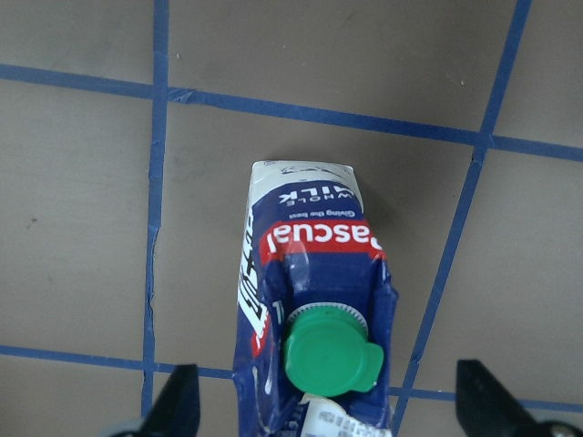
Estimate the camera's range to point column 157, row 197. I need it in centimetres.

32.5 cm

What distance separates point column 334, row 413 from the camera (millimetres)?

158 mm

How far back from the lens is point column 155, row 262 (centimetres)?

34.5 cm

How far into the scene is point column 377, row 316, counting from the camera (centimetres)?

15.5 cm

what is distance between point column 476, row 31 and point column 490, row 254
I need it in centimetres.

17.1 cm

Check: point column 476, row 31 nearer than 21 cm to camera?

no

